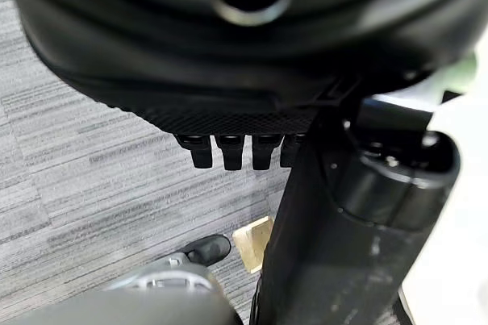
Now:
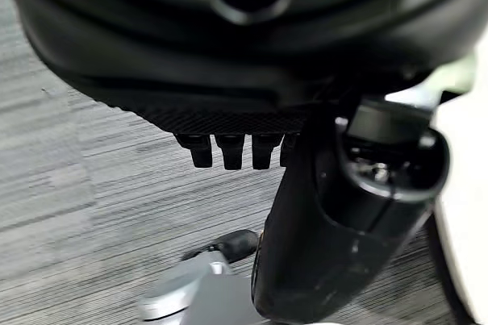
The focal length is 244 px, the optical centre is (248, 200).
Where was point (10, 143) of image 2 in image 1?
out of view
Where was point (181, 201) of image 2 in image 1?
[144, 211]
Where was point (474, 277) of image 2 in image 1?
[418, 294]
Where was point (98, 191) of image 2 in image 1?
[52, 209]
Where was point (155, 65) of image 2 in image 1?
on the gripper
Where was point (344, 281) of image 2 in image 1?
on the gripper
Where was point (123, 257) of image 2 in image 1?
[89, 276]
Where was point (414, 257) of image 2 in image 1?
hidden
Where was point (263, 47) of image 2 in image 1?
on the gripper
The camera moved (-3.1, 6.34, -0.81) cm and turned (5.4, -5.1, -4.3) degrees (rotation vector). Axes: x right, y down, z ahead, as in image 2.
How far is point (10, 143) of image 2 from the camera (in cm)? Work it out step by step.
In image 1: out of view, so can't triangulate
Estimated depth ≈ 57.6 cm
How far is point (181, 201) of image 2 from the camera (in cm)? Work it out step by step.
In image 1: (144, 211)
Lens distortion: small
With the camera's turn undone = (144, 211) rotated by (-5.4, 5.1, 4.3) degrees = (167, 227)
Disparity in y = 227 - 201 = 26 px
Pixels from centre = 227 - 200 = 27 px
Depth = (focal length × move down - pixels from centre × move ahead) / disparity = (244 × 6.34 - 27 × (-0.81)) / 26 = (1546.96 - (-21.87)) / 26 = 1568.83 / 26 = 60.3 cm
